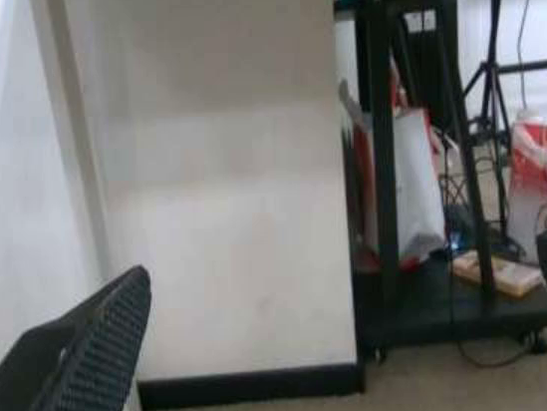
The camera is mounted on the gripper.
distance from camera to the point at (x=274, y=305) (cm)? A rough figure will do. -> 95 centimeters.
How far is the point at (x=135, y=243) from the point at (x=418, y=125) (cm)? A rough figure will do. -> 64 centimeters.
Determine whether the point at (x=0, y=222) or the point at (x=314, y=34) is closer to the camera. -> The point at (x=314, y=34).
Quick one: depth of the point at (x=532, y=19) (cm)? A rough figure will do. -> 271 centimeters.
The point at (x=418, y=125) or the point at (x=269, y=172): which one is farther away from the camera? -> The point at (x=418, y=125).
